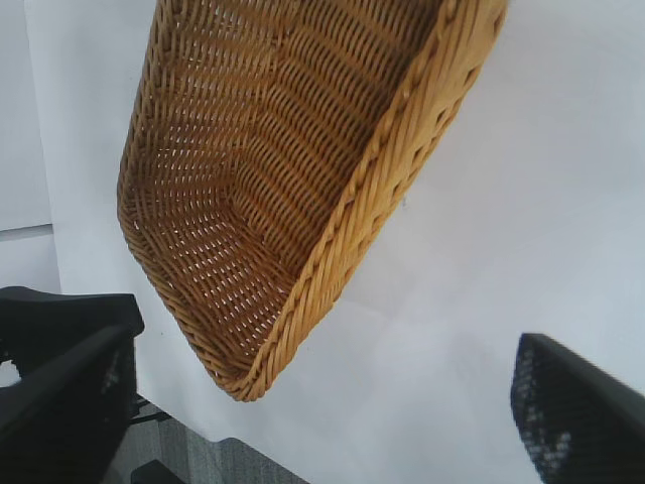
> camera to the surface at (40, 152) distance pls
68.3 centimetres
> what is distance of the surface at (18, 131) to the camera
66.2 centimetres
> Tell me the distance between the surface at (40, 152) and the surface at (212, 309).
47.9 centimetres
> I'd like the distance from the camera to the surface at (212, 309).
34.2 centimetres
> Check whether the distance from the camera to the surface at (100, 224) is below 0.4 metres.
no
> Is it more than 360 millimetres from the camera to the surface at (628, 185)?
no
